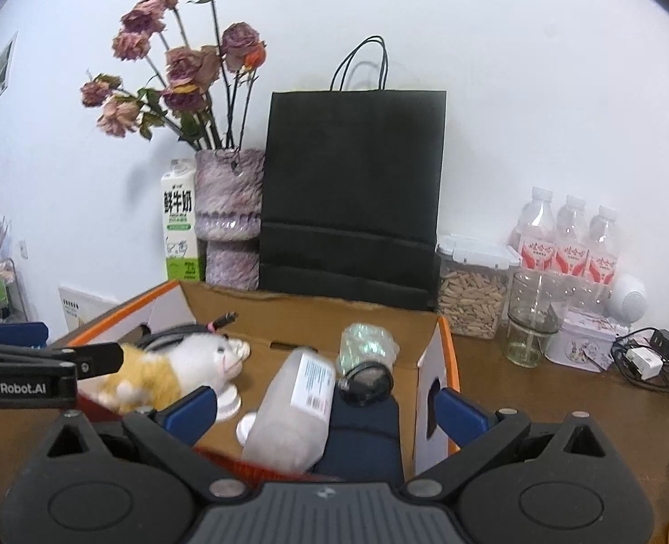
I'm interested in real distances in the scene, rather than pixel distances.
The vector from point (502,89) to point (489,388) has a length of 17.4 inches.
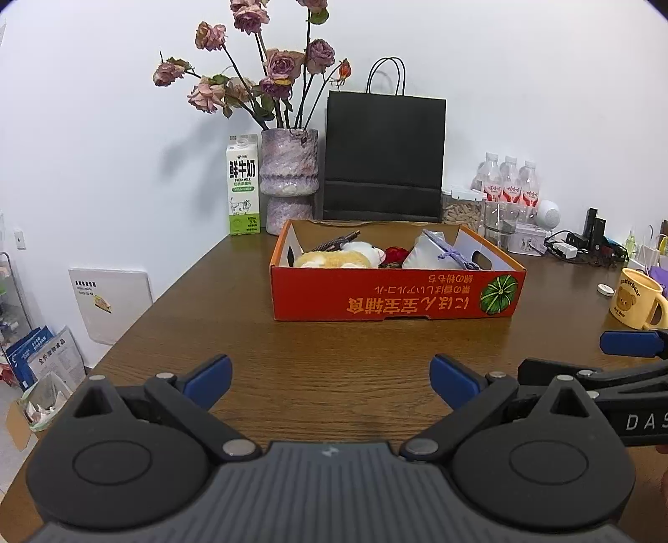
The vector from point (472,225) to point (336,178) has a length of 13.0 inches.
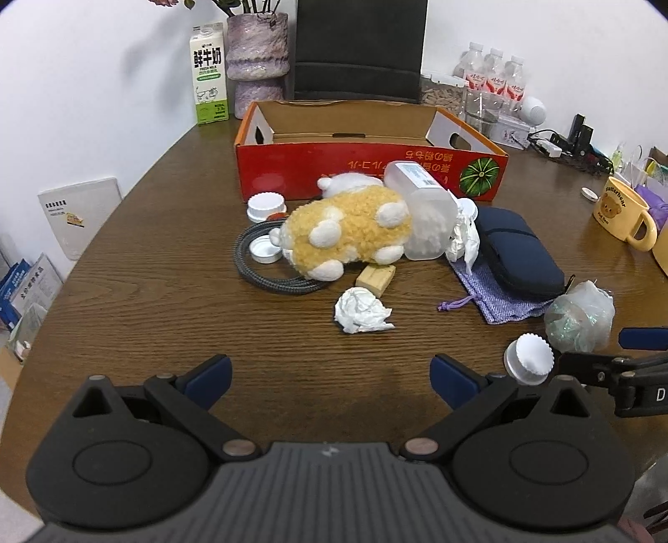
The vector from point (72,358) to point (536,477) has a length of 11.6 inches.
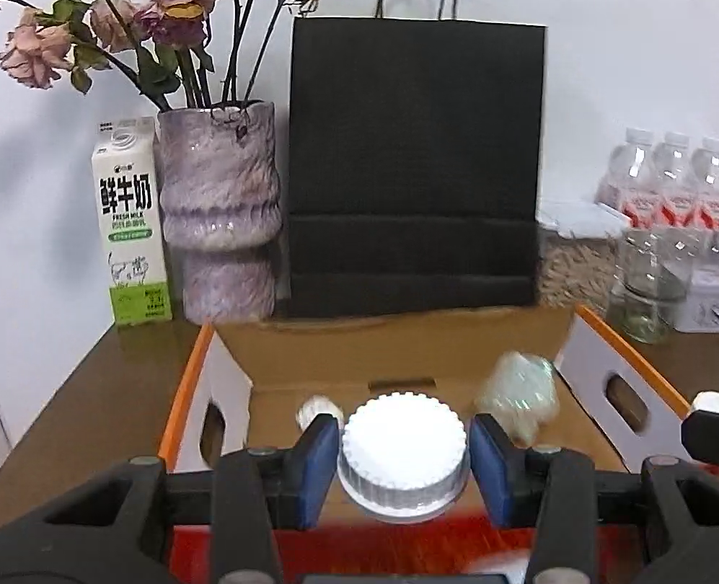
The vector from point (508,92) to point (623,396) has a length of 12.0 inches.
